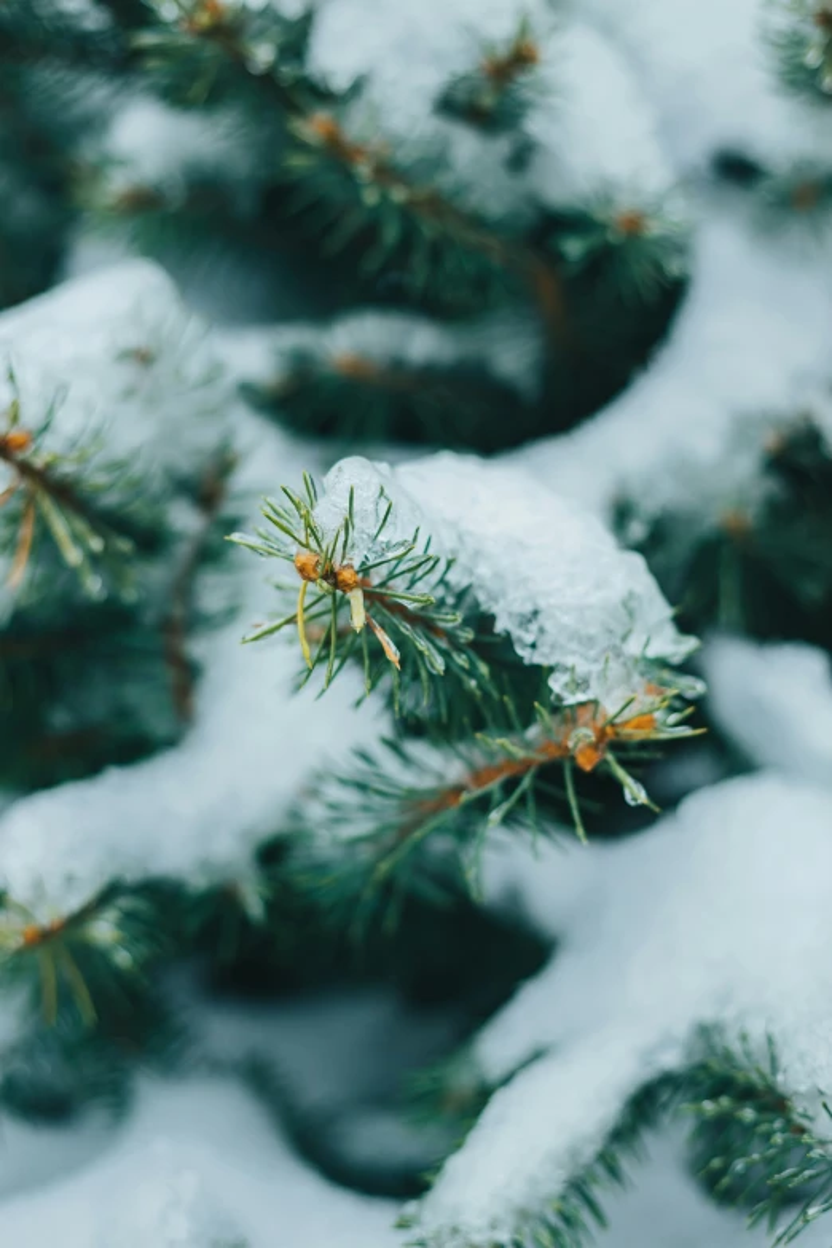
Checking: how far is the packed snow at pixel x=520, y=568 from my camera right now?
0.250 meters.

